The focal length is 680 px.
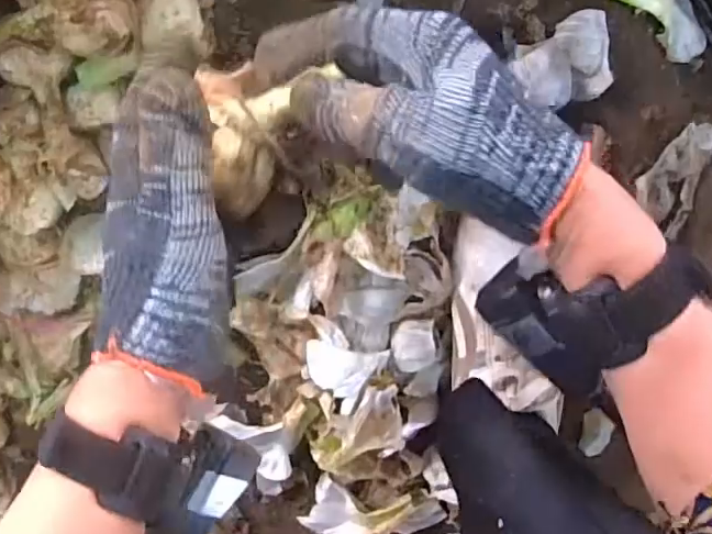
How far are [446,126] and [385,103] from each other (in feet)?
0.08

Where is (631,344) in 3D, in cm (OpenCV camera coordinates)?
(11.4, 2.9, 25.6)

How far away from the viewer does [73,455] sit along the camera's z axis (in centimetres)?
24.4

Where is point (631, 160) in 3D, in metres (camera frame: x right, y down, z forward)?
(0.210, -0.076, 0.468)

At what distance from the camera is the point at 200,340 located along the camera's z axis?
0.860ft

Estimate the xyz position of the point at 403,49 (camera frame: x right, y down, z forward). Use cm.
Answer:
(2.2, -8.3, 25.7)

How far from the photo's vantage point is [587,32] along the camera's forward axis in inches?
16.59

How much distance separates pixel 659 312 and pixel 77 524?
0.24 meters

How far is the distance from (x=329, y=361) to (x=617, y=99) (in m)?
0.28

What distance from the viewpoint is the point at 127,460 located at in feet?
0.81

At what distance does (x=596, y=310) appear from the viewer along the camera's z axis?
0.849ft

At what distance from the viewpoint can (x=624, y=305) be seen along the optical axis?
0.25 m

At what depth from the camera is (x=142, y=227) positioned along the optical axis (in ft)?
0.83

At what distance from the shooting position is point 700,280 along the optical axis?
24.8 cm

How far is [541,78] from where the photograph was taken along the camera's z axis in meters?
0.42
